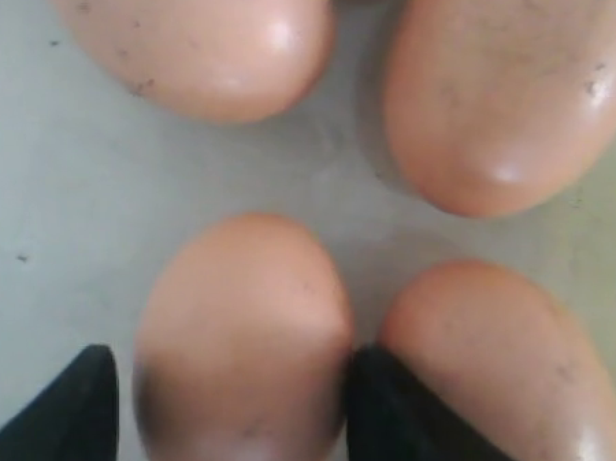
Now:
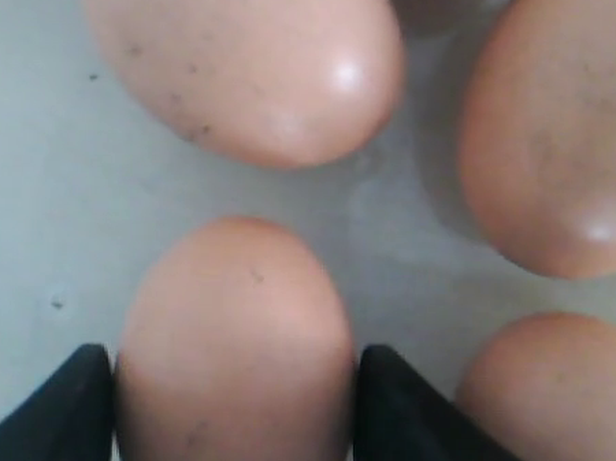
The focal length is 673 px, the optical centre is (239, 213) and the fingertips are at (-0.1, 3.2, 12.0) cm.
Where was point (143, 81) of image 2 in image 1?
[93, 38]
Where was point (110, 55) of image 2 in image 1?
[63, 14]
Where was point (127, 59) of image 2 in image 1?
[78, 15]
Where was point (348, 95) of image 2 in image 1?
[281, 50]
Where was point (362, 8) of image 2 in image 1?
out of view
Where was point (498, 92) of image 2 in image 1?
[415, 48]
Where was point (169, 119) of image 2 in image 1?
[118, 75]
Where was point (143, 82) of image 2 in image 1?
[93, 40]
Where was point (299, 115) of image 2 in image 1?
[236, 69]
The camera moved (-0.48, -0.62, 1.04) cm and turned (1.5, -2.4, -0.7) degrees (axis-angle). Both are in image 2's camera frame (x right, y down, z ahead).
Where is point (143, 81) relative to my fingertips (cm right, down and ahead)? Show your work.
Match in image 1: (93, 38)
Lens distortion: small
Corrected for the turn = (93, 38) rotated by (-1.5, 2.4, 0.7) degrees = (125, 56)
Parallax in y = 56 - 81 = -25 px
Pixels from centre = 56 - 213 = -157 px
Depth = (focal length * move down - pixels from centre * move ahead) / parallax = (673 * (-0.62) - (-157) * 1.04) / (-25) = (-417.26 - (-163.28)) / (-25) = -253.98 / (-25) = 10.2 cm
Right of the camera = (x - centre x) * depth / focal length = (143 - 239) * 10.2 / 673 = -1.5 cm
Down from the camera = (y - centre y) * depth / focal length = (81 - 213) * 10.2 / 673 = -2.0 cm
From the fingertips = (right, down, depth) - fingertips = (-1.5, -2.0, 10.2) - (-0.1, 3.2, 12.0) = (-1.4, -5.2, -1.8) cm
Would closing now pinch that exact spot? no
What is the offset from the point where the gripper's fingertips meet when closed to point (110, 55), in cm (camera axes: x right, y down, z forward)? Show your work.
Match in image 1: (63, 14)
Lens distortion: small
Corrected for the turn = (63, 14) rotated by (-1.5, 2.4, 0.7) degrees = (96, 33)
Parallax in y = 33 - 55 = -22 px
Pixels from centre = 33 - 213 = -180 px
Depth = (focal length * move down - pixels from centre * move ahead) / parallax = (673 * (-0.62) - (-180) * 1.04) / (-22) = (-417.26 - (-187.2)) / (-22) = -230.06 / (-22) = 10.5 cm
Right of the camera = (x - centre x) * depth / focal length = (110 - 239) * 10.5 / 673 = -2.0 cm
Down from the camera = (y - centre y) * depth / focal length = (55 - 213) * 10.5 / 673 = -2.5 cm
From the fingertips = (right, down, depth) - fingertips = (-2.0, -2.5, 10.5) - (-0.1, 3.2, 12.0) = (-1.9, -5.7, -1.5) cm
Would closing now pinch that exact spot? no
